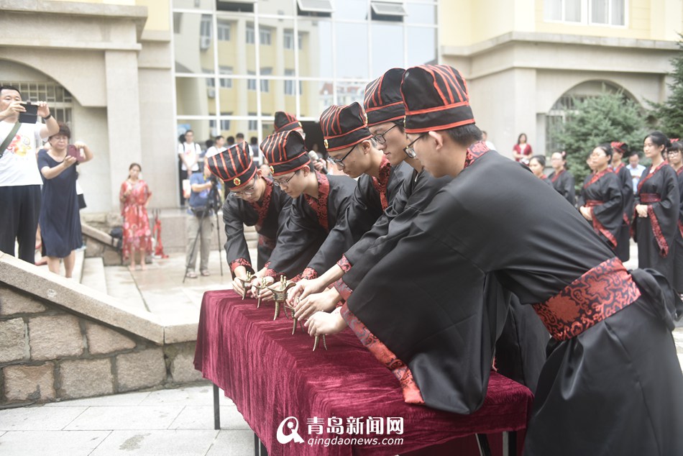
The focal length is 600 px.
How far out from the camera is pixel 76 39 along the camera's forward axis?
1178 cm

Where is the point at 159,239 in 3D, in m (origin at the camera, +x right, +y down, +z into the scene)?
(-3.41, 0.21, 11.29)

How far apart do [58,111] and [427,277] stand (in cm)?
1239

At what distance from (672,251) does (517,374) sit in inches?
245

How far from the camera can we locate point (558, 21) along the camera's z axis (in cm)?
1616

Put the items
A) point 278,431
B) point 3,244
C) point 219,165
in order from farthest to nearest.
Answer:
point 3,244, point 219,165, point 278,431

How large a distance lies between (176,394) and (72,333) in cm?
90

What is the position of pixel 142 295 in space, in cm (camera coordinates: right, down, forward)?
(-253, 86, 766)

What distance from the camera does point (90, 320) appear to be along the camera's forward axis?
4.50m

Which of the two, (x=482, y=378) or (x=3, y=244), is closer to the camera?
(x=482, y=378)

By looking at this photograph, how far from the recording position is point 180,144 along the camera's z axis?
1348 cm

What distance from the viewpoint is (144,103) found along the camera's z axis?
45.6 ft

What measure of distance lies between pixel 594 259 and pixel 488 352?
0.45 metres

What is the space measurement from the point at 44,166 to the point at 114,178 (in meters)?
5.40

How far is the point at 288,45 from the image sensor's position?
52.3ft

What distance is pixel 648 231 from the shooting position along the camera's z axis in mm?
7699

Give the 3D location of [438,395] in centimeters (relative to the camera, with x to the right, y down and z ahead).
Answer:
(31, 54, 195)

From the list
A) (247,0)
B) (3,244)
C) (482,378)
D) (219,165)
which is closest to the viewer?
(482,378)

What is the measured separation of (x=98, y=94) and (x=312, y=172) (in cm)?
1015

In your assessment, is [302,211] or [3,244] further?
[3,244]

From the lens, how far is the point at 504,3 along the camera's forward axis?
50.8 ft

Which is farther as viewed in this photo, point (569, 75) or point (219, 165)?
point (569, 75)

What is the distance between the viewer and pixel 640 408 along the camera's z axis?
1.81m
